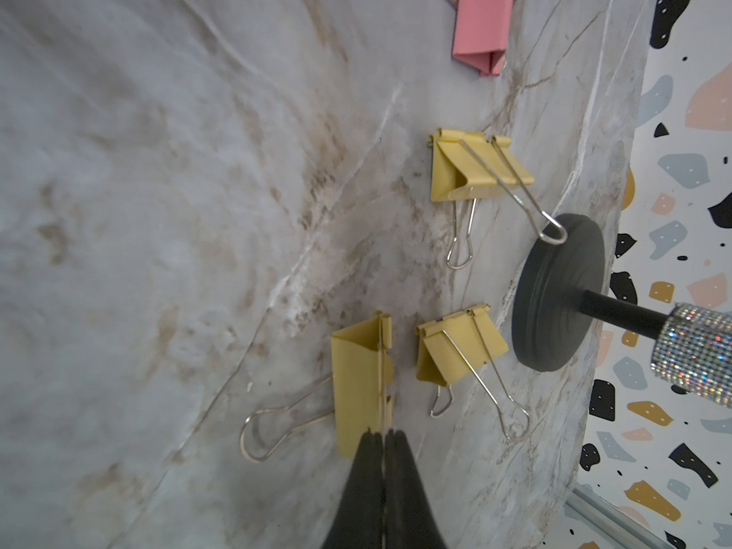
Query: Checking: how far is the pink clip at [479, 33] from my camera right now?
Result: approx. 4.5 inches
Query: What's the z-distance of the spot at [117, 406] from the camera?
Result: approx. 3.4 inches
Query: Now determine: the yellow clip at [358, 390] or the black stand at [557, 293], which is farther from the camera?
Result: the black stand
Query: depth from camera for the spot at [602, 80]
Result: approx. 8.1 inches
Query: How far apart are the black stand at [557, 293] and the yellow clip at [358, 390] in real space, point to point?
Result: approx. 6.2 inches
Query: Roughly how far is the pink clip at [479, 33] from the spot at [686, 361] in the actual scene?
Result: approx. 6.5 inches
